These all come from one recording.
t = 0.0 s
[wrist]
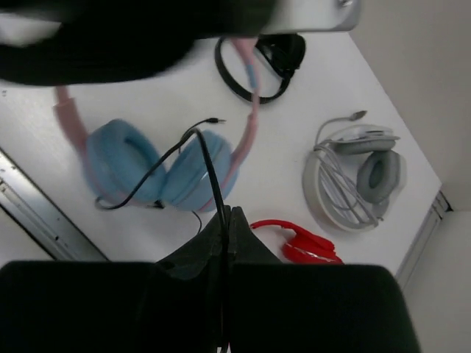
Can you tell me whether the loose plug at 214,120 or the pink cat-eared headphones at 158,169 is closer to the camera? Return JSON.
{"answer": "pink cat-eared headphones"}

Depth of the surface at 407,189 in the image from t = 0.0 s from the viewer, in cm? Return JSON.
{"answer_cm": 69.7}

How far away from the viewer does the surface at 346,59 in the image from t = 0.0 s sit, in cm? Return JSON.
{"answer_cm": 66.5}

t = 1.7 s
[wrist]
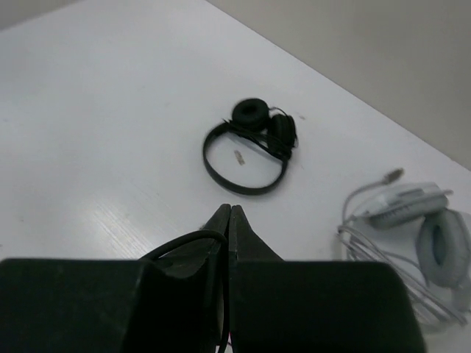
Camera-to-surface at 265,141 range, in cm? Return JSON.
{"answer_cm": 51.2}

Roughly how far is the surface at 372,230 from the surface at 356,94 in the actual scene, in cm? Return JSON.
{"answer_cm": 31.3}

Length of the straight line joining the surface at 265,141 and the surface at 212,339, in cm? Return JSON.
{"answer_cm": 45.1}

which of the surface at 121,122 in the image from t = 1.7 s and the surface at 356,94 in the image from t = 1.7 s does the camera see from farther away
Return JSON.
{"answer": "surface at 356,94 in the image from t = 1.7 s"}

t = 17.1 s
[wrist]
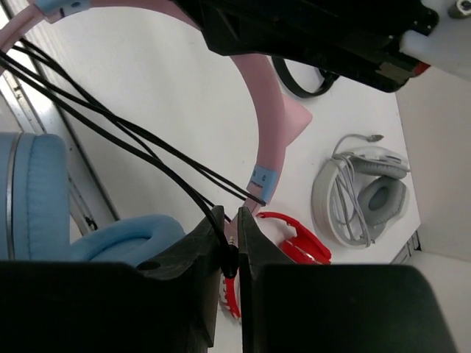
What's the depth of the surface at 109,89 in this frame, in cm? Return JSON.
{"answer_cm": 33.6}

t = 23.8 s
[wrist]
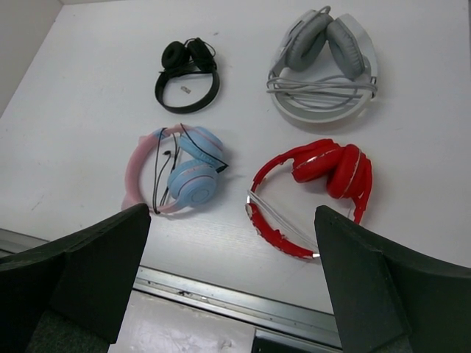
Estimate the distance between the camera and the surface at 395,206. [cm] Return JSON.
{"answer_cm": 45.6}

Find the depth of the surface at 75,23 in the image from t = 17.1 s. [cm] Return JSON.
{"answer_cm": 31.4}

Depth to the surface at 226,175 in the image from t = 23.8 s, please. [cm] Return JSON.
{"answer_cm": 54.9}

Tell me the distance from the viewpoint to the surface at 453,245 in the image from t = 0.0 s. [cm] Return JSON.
{"answer_cm": 71.3}

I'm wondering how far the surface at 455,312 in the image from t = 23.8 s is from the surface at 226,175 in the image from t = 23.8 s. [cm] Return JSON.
{"answer_cm": 50.1}

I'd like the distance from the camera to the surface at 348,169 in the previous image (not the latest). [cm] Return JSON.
{"answer_cm": 52.5}

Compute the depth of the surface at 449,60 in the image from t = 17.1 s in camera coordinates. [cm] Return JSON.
{"answer_cm": 7.6}

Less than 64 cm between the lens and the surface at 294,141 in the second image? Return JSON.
{"answer": true}

